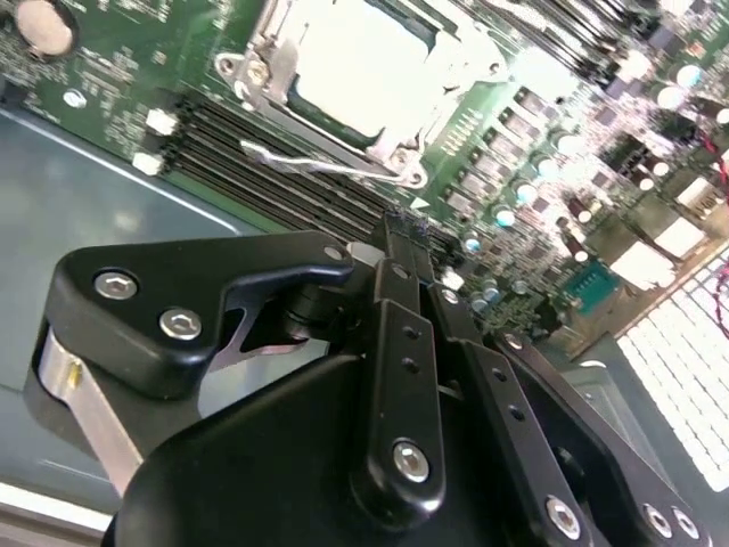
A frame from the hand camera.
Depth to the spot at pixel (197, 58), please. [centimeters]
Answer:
18.4
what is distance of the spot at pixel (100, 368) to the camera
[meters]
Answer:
0.070
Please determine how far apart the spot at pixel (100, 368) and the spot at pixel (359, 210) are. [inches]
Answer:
6.2
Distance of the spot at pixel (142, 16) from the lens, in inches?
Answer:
6.9
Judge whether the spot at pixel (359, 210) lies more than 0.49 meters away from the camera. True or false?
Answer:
false
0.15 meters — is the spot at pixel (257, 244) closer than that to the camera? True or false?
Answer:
true
